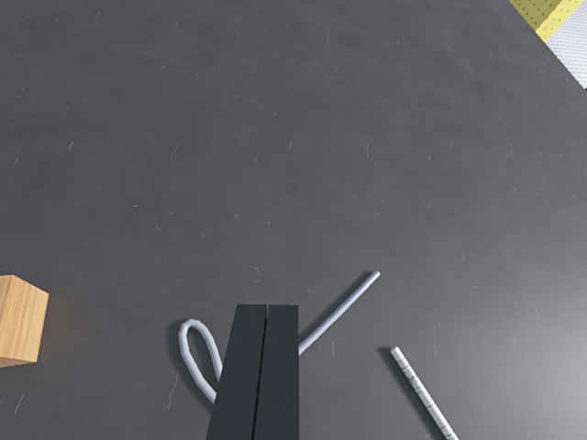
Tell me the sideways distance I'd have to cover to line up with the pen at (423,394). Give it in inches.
Estimate: 4.9 in right.
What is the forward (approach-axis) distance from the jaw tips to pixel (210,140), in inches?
10.4 in forward.
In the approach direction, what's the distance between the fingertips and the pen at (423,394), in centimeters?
6.3 cm in the pointing direction.
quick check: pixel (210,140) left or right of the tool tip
Left, I think.
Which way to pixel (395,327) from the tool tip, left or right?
Should be right.
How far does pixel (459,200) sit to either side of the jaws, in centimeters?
22.2 cm right, more or less.
